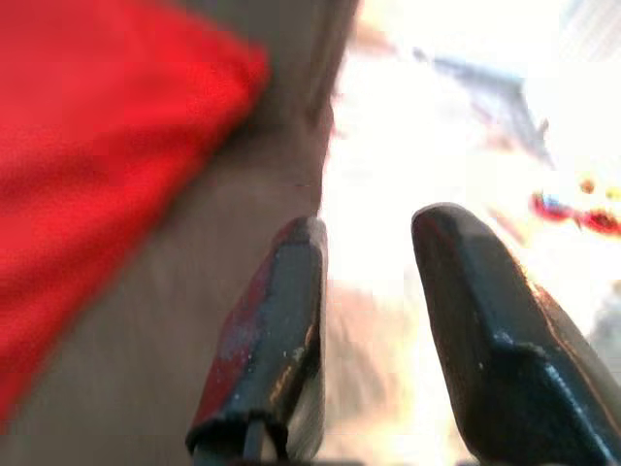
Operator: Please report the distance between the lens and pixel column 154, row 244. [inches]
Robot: 12.5 inches.
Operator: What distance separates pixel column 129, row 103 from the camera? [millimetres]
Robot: 285 millimetres.
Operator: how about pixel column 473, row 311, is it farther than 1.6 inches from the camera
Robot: Yes.
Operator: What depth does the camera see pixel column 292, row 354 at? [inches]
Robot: 2.2 inches.
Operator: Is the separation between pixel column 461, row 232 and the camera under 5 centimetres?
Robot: No.
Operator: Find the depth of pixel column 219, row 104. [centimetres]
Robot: 33.4 centimetres.
